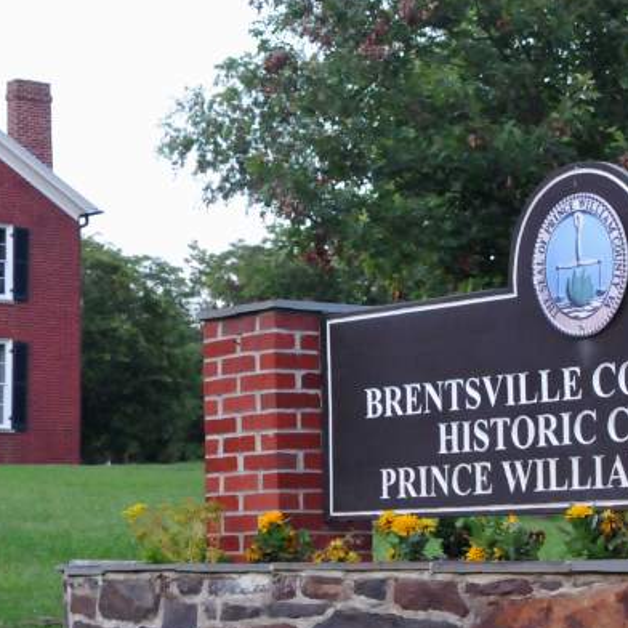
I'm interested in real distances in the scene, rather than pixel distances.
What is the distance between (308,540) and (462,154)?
8.22 metres

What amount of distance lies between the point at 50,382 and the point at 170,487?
479 inches

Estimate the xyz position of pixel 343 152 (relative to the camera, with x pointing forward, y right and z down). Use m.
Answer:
(17.90, 0.28, -1.54)

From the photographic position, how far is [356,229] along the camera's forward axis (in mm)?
17133

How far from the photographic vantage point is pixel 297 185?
17941 millimetres

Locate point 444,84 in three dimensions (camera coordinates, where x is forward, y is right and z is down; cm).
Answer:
(1620, 113, -198)

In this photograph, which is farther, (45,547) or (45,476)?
(45,476)

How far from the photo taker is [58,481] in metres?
24.8

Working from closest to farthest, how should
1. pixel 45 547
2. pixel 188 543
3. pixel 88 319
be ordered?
pixel 188 543 < pixel 45 547 < pixel 88 319

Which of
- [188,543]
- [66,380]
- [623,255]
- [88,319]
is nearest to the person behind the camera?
[623,255]

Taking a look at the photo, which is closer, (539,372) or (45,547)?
(539,372)

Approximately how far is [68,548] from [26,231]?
2136cm

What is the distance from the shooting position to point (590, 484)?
7726mm

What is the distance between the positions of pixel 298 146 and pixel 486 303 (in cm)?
1079

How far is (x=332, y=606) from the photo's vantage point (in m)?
8.04

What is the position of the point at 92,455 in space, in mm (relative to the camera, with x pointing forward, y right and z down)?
(45917, -5442, 3479)

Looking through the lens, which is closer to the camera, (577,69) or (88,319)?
(577,69)

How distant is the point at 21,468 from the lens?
92.0 feet

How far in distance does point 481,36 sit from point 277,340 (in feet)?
28.0

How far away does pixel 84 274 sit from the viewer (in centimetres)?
4779

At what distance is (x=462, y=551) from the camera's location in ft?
27.9

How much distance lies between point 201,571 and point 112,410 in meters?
38.4

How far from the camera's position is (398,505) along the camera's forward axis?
8603 millimetres
